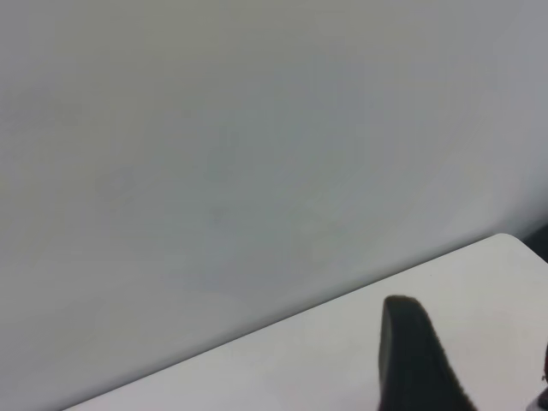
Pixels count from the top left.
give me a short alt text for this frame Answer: White surface against a plain grey wall
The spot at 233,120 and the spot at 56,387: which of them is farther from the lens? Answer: It would be the spot at 56,387.
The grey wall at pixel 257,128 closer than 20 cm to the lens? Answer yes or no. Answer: No
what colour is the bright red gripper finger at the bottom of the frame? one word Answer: Black
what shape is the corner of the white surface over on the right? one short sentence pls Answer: The corner is rounded.
